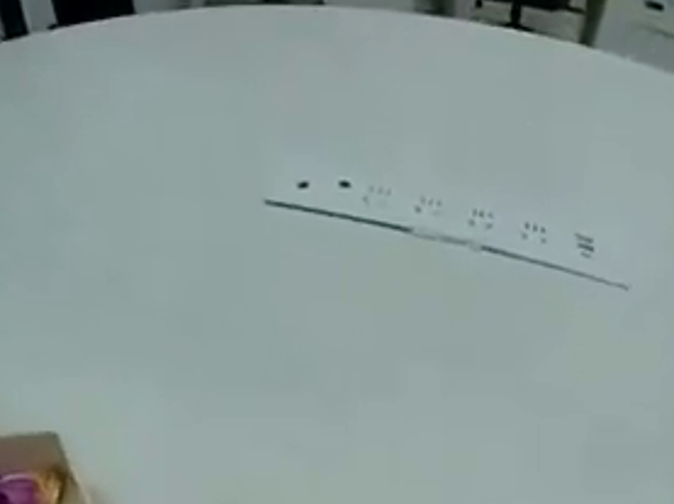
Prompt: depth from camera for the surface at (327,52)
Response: 0.692 m

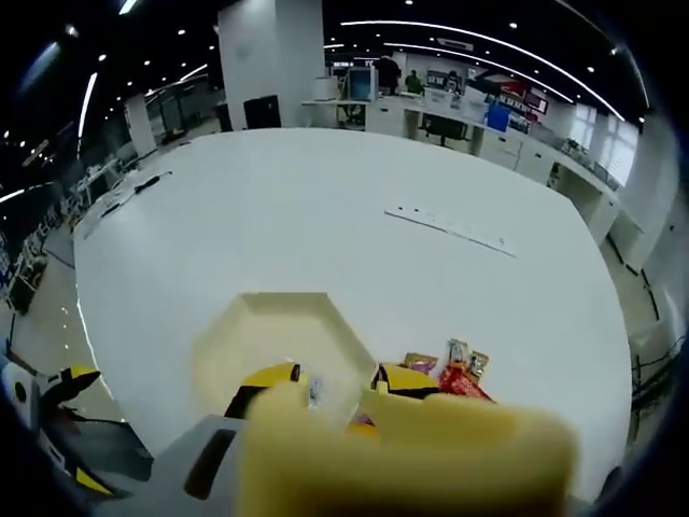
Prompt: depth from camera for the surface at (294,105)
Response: 2.247 m

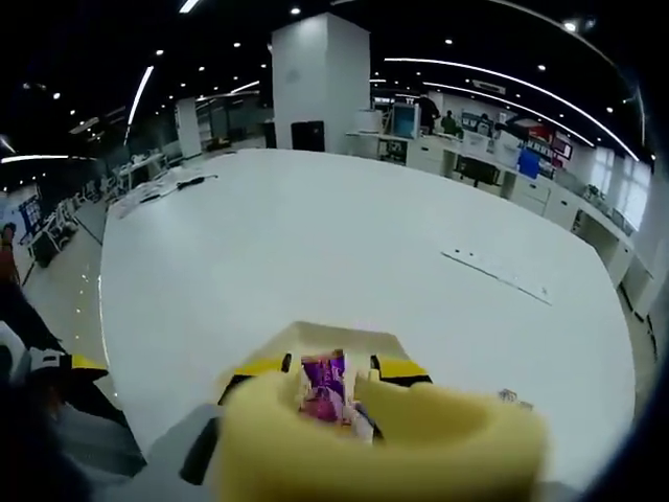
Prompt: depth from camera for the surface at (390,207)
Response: 0.562 m

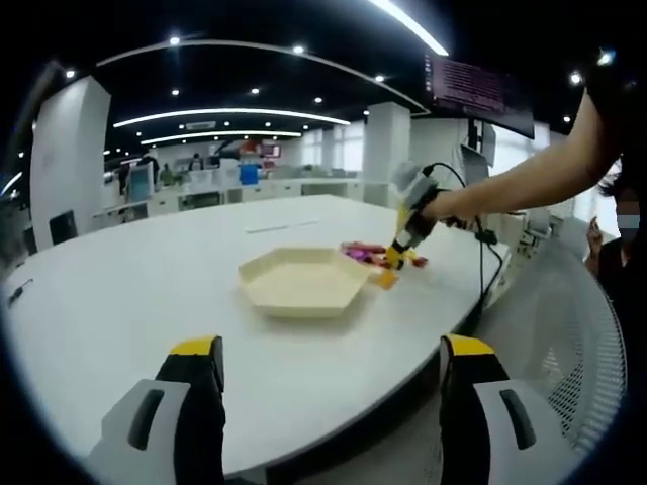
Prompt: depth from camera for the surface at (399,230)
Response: 0.376 m

